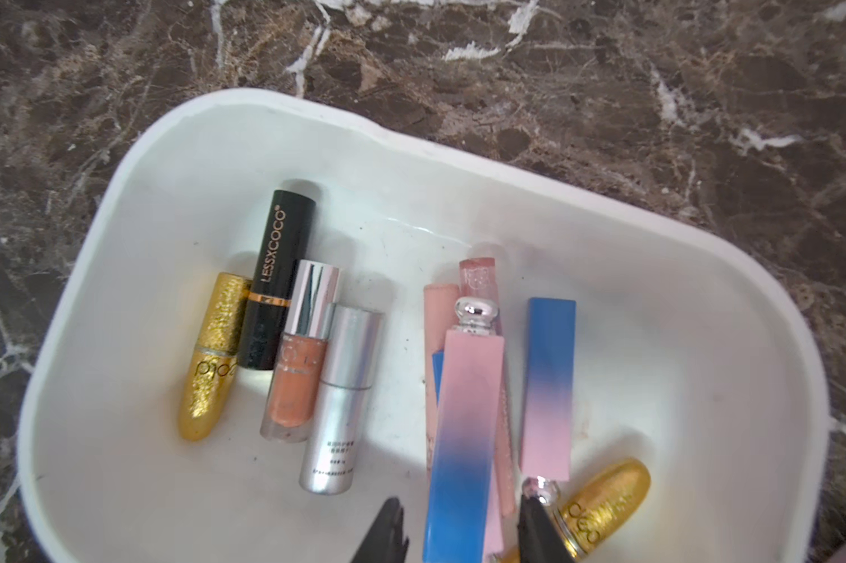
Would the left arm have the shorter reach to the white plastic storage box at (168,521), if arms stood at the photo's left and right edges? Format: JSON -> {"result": "yes"}
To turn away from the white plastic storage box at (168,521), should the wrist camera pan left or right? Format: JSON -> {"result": "right"}
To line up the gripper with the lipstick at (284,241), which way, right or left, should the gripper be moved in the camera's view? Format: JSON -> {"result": "left"}
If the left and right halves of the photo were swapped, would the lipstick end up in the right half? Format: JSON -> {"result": "yes"}
